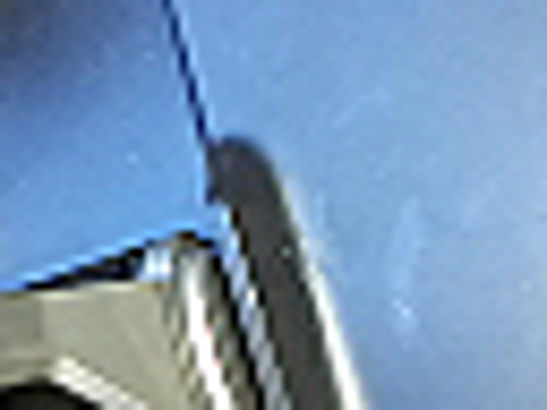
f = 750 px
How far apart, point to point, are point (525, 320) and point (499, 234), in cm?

approximately 4.5 centimeters

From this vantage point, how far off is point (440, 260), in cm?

approximately 41.3 centimeters

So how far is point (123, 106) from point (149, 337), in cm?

approximately 23.5 centimeters

